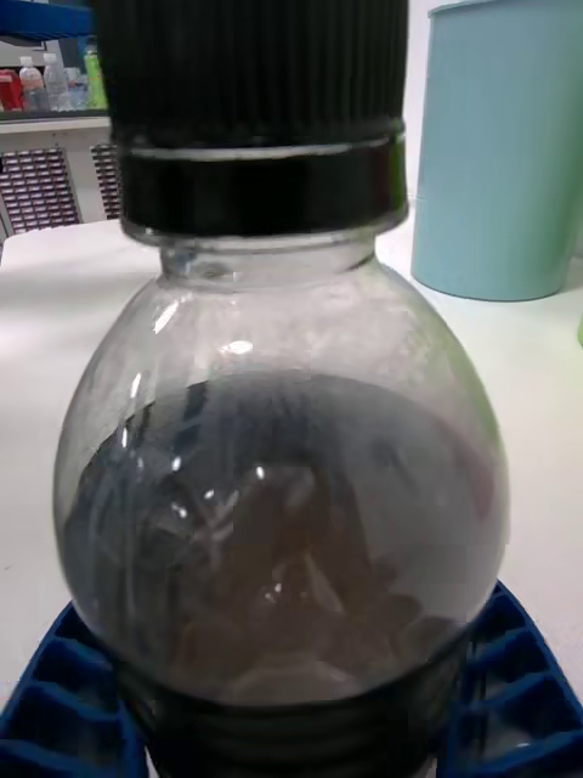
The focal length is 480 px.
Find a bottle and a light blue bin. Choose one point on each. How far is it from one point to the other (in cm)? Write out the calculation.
Bottle: pixel (55, 79), depth ~ 142.2 cm
Light blue bin: pixel (501, 174), depth ~ 38.0 cm
Gap across the image ~ 116.1 cm
Depth gap = 142.2 - 38.0 = 104.2 cm
Total distance = sqrt(gap across the image**2 + depth gap**2) = sqrt(116.1**2 + 104.2**2) = 156.0 cm
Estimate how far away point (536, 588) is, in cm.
19.0
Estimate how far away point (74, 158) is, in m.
1.35
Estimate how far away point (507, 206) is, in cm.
39.1
